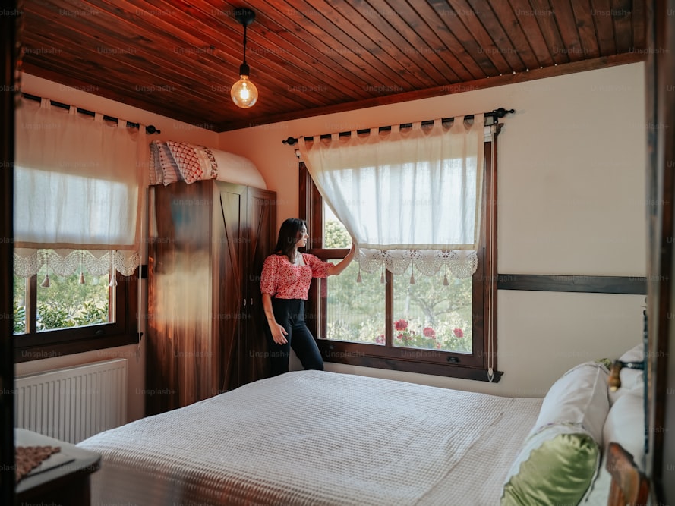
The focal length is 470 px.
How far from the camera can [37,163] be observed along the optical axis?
9.68ft

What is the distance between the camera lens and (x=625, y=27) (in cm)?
241

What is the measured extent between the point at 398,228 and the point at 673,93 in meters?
2.67

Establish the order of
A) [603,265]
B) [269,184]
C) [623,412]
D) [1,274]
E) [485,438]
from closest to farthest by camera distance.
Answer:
[1,274]
[623,412]
[485,438]
[603,265]
[269,184]

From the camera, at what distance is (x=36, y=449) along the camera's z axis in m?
0.92

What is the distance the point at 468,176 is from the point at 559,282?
889mm

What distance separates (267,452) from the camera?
1.85 metres

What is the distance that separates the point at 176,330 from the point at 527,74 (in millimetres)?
3021

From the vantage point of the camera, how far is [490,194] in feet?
10.3

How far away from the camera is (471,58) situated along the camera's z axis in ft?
9.30

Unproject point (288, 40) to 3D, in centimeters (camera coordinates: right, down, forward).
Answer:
(-27, -117, 261)

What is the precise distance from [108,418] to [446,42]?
3.30 metres

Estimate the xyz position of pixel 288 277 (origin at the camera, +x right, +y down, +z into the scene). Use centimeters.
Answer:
(-37, 18, 355)

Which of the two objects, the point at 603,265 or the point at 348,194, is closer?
the point at 603,265

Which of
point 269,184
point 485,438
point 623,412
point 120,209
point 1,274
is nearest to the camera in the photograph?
point 1,274

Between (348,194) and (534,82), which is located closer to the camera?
(534,82)

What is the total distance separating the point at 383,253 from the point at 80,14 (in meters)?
2.26

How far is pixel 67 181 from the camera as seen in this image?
3.09 meters

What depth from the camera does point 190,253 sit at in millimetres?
3500

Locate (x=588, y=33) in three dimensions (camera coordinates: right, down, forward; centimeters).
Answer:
(134, -117, 250)

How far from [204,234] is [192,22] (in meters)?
1.48

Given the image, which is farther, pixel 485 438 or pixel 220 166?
pixel 220 166

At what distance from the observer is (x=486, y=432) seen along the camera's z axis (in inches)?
83.0
